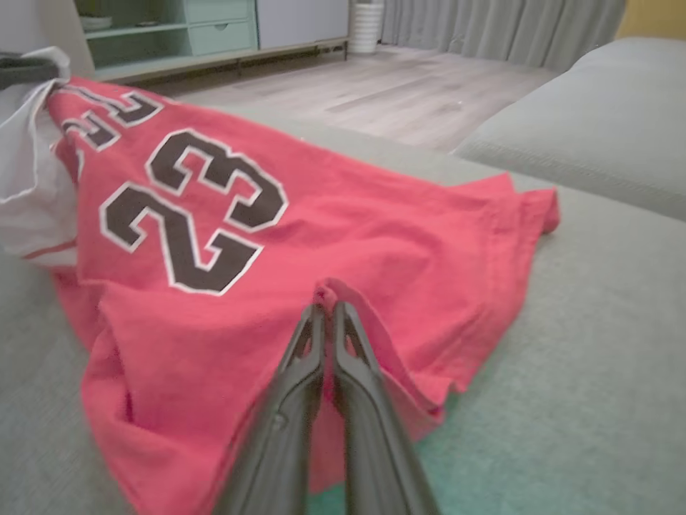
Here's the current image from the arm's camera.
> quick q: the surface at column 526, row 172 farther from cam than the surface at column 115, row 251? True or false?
True
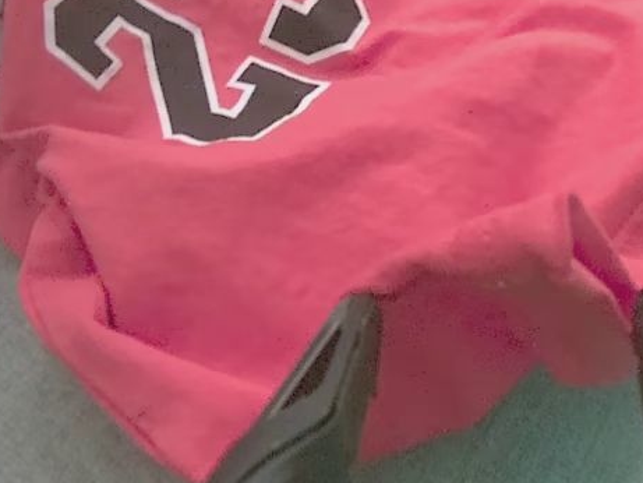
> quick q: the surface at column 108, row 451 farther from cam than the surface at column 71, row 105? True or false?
False
